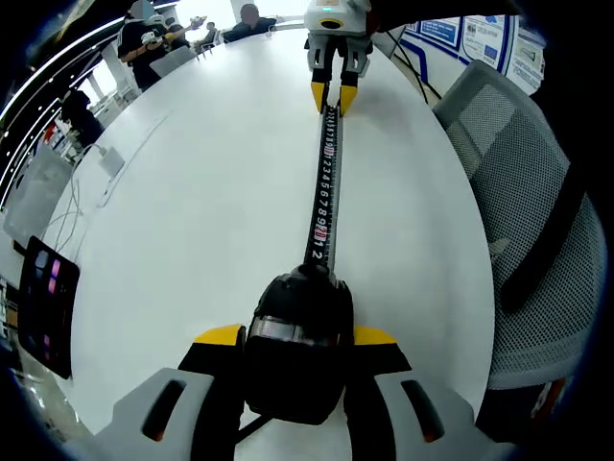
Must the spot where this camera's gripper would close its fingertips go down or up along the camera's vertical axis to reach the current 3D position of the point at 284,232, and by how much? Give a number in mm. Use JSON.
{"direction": "up", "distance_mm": 59}

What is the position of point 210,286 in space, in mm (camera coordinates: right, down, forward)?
(-83, 48, 168)

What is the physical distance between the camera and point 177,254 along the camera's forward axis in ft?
0.60

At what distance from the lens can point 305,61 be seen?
16.51 inches

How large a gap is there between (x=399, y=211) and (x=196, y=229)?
0.21 metres

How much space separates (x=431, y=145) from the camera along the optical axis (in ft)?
0.76

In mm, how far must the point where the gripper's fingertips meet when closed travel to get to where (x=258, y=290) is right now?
66

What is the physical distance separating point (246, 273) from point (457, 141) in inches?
14.71

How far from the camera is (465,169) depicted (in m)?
0.23

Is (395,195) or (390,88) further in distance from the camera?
(390,88)

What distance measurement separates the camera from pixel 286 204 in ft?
0.66

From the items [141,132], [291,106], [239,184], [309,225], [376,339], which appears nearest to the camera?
[376,339]

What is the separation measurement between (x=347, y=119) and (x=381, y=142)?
2.60 inches

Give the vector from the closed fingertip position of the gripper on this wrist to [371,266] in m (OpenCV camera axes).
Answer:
(0.058, -0.030, 0.054)

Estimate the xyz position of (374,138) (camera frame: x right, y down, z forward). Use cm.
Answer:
(9.8, -12.8, 24.0)

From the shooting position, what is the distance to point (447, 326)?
13.8 centimetres

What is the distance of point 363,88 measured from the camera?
31.3cm

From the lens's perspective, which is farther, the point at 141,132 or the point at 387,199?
the point at 141,132

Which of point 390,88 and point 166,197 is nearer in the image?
point 166,197

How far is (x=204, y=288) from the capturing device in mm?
167

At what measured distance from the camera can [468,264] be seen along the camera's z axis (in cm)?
15.9

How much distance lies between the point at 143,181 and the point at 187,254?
19.1cm

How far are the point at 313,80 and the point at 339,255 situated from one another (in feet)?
0.80

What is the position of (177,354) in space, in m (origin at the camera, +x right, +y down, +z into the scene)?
(-0.116, 0.112, 0.137)

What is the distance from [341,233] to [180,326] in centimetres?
17.5

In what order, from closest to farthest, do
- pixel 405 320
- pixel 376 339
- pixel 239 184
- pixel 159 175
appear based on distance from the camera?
pixel 376 339
pixel 405 320
pixel 239 184
pixel 159 175

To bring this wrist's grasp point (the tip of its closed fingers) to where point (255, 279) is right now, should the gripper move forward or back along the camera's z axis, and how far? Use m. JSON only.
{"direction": "forward", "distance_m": 0.055}
